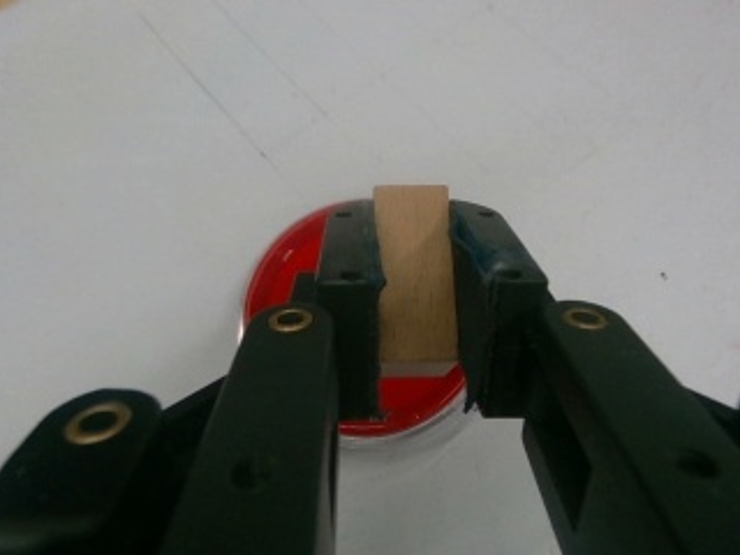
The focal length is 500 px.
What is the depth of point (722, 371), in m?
0.158
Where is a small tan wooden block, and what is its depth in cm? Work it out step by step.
Position in the image: (419, 336)
Edge pixels: (413, 185), (419, 374)
Apparent size = sqrt((419 - 413)^2 + (374 - 185)^2) = 189 px
Real size ≈ 4.2 cm
Depth = focal length * real size / apparent size = 500 * 4.2 / 189 = 11.1 cm
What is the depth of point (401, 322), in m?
0.102
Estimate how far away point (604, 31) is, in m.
0.214
